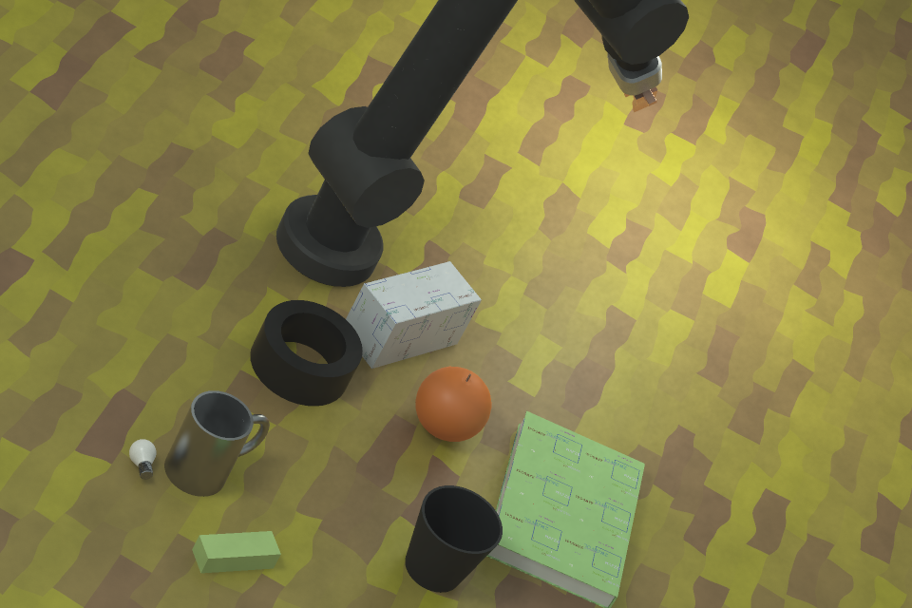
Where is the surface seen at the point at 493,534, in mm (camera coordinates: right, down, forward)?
(39, 240, 2682)

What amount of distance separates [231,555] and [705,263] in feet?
3.045

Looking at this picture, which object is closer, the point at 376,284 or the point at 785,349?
the point at 376,284

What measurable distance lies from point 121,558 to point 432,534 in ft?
1.045

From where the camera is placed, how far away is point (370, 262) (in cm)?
296.9

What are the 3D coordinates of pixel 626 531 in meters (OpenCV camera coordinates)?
(0.188, 0.251, 2.835)

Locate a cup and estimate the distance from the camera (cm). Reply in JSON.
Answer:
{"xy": [451, 538], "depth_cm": 272.6}

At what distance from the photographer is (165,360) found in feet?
9.118

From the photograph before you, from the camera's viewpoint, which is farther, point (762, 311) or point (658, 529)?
point (762, 311)

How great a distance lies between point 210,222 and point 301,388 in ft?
0.907

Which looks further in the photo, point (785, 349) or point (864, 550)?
point (785, 349)

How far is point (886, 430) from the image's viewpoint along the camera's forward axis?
10.424 feet

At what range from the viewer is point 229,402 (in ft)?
8.703

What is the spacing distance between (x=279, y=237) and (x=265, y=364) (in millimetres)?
224

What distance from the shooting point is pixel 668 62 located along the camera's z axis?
3567 millimetres

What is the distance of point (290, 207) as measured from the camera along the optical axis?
2.983m

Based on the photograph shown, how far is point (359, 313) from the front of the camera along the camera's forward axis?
9.484ft

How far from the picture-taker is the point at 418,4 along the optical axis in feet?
11.262
